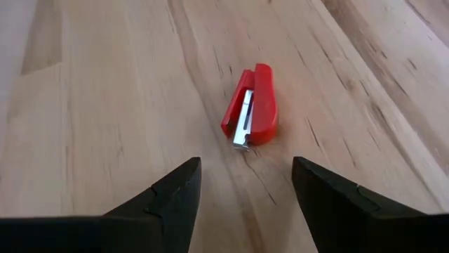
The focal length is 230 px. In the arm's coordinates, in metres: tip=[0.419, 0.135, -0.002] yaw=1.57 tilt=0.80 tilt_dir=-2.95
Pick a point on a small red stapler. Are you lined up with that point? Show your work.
Small red stapler: at (253, 105)
Going straight down, the gripper lands at: (252, 168)
Gap right in the picture: about 0.003 m
Gap up in the picture: about 0.027 m
Picture right, in the arm's axes = (cos(yaw), sin(yaw)) = (cos(1.57), sin(1.57)) = (0.001, 1.000)
Picture up, in the arm's axes = (-sin(yaw), cos(yaw)) = (-1.000, 0.001)
Move = gap right * picture right + gap up * picture up = 0.003 * (0.001, 1.000) + 0.027 * (-1.000, 0.001) = (-0.027, 0.003) m
Goal = tip + move = (0.419, 0.135) + (-0.027, 0.003) = (0.392, 0.138) m
Distance to move = sqrt((-0.027)^2 + 0.003^2) = 0.027 m
Lined up (within 0.02 m)? 0.027 >= 0.02, so no
